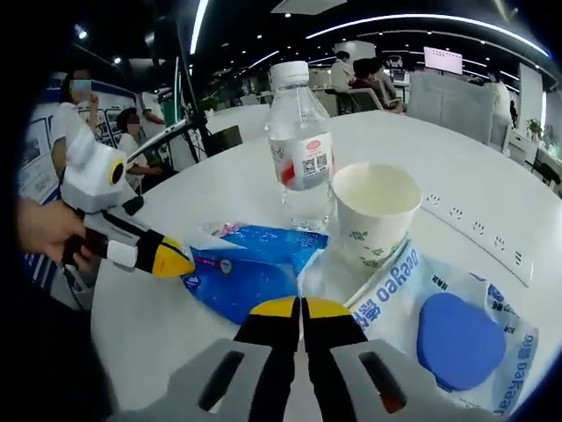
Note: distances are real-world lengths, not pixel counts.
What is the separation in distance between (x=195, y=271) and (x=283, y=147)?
16.4 cm

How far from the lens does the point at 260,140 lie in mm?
577

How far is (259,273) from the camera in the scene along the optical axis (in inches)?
6.18

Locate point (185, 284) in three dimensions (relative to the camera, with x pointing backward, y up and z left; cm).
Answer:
(-17.5, -8.0, 12.6)

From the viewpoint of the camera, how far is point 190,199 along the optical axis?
34.6 cm

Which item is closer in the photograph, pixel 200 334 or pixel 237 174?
pixel 200 334

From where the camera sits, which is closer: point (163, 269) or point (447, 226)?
point (163, 269)

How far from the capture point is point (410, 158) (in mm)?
341

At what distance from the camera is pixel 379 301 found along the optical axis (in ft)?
0.442

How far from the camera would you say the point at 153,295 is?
0.569ft

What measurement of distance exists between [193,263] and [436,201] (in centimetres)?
34.8

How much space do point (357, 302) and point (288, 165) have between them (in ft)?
0.451

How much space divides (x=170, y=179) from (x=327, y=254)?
0.530 meters

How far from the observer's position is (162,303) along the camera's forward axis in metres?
0.165

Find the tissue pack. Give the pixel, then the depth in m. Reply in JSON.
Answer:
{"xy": [250, 272], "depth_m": 0.160}

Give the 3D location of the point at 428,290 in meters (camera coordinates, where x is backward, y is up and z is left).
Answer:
(-0.135, -0.073, -0.128)

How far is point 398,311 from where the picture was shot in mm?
131

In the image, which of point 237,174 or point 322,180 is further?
point 237,174
